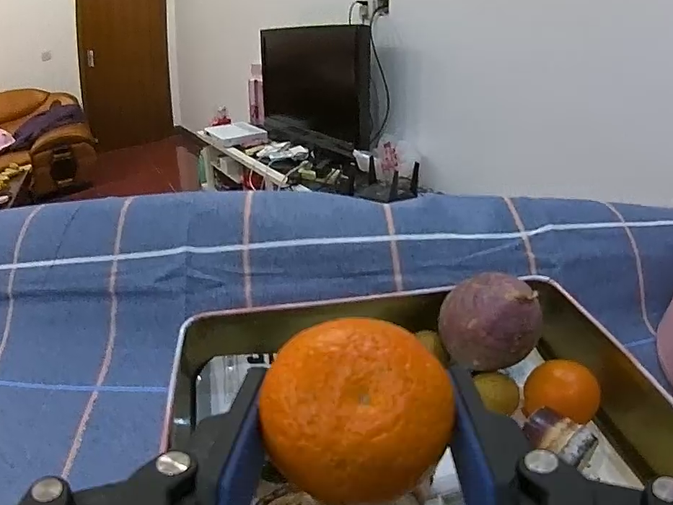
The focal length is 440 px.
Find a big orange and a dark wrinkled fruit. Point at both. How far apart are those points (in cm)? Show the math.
Big orange: at (355, 403), depth ~ 9.0 cm
Dark wrinkled fruit: at (491, 318), depth ~ 18.7 cm
Gap in the image plane ~ 6.0 cm
Depth gap = 18.7 - 9.0 = 9.7 cm
Total distance = sqrt(gap in the image plane**2 + depth gap**2) = sqrt(6.0**2 + 9.7**2) = 11.4 cm
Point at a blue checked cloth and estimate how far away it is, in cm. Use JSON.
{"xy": [22, 334], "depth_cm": 23.1}
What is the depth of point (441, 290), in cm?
22.6
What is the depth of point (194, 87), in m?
3.402
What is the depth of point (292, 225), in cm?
27.2
